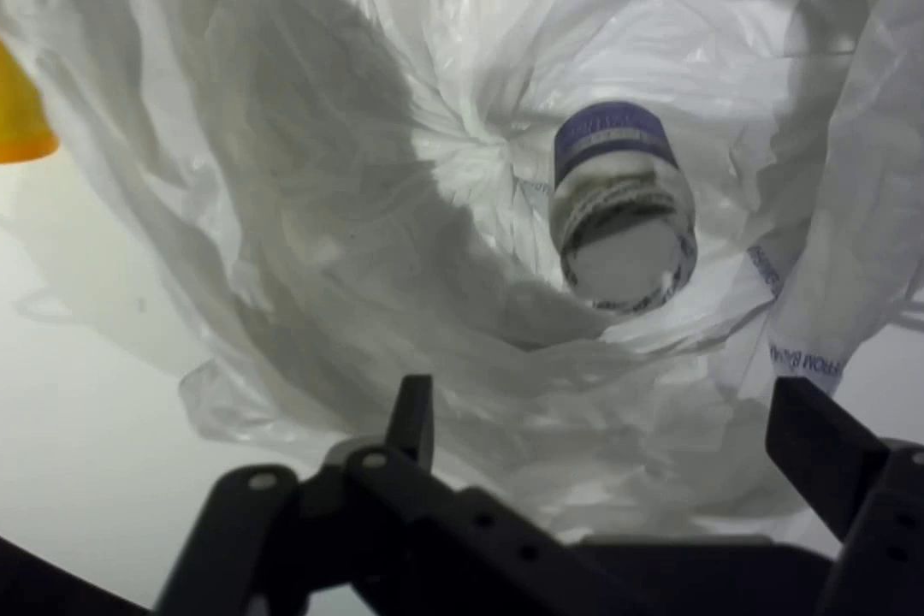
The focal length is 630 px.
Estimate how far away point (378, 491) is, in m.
0.10
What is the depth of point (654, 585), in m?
0.09
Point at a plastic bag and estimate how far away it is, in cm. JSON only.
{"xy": [309, 138], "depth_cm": 25.2}
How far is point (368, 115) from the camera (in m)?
0.25
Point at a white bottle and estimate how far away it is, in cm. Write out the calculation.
Location: (621, 215)
Endpoints: (548, 212), (693, 203)
Apparent span = √((693 − 548)² + (212 − 203)²) = 145 px
Physical span ≈ 4.4 cm
Distance from the camera = focal length × physical span ÷ apparent span = 630 × 4.4 ÷ 145 = 19.1 cm
